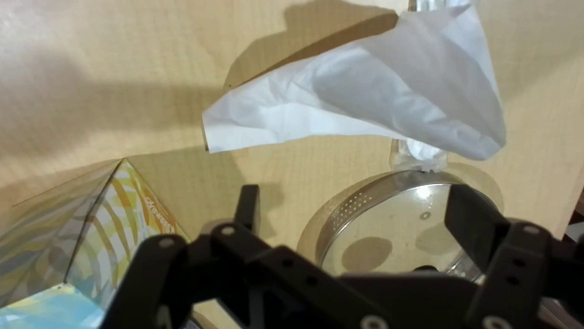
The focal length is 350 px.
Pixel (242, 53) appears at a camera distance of 26.1 cm.
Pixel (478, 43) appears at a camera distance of 24.3 cm.
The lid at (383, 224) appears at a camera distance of 38.1 cm.
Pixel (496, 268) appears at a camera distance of 9.0 cm.
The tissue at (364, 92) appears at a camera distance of 23.1 cm.
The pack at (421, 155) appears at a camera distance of 32.4 cm.
